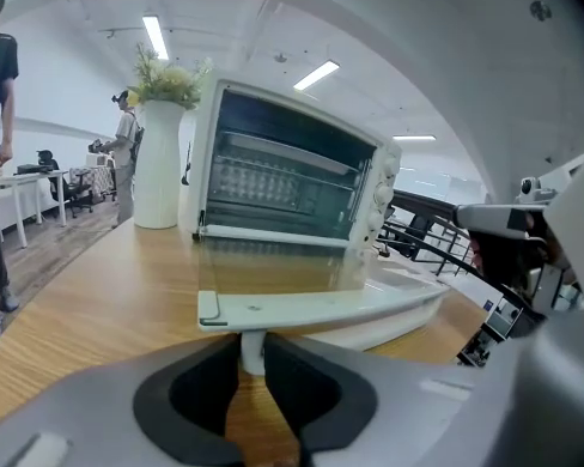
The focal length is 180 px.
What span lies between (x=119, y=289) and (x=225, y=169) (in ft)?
0.770

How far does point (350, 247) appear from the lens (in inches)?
16.37

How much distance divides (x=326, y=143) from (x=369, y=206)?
0.534 feet

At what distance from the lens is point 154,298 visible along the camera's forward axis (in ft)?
0.433

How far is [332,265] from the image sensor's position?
309mm

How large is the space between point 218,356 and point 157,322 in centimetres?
8.1

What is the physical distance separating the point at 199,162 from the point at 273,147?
0.436 ft

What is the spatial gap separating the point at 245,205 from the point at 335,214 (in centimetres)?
20.0

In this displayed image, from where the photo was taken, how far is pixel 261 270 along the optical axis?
0.746ft

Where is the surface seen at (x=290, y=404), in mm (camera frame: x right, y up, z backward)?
(4, -91, -74)

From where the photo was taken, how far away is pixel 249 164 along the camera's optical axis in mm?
295

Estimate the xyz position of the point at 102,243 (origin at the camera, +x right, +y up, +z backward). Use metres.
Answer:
(-0.284, -0.011, -0.180)

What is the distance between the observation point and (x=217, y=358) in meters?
0.073

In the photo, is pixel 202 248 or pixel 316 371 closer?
pixel 316 371

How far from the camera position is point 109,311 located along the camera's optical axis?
9.7cm

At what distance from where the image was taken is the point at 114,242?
0.194m

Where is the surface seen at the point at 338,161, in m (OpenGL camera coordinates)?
(0.096, 0.147, -0.361)

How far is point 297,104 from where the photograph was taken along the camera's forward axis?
0.859 feet

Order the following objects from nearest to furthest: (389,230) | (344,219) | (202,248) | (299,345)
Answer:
(299,345), (202,248), (344,219), (389,230)

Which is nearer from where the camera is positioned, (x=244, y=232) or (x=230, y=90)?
(x=230, y=90)

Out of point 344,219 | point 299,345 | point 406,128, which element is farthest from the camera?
point 406,128

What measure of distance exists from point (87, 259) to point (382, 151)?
1.786ft

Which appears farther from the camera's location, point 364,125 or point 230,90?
point 364,125
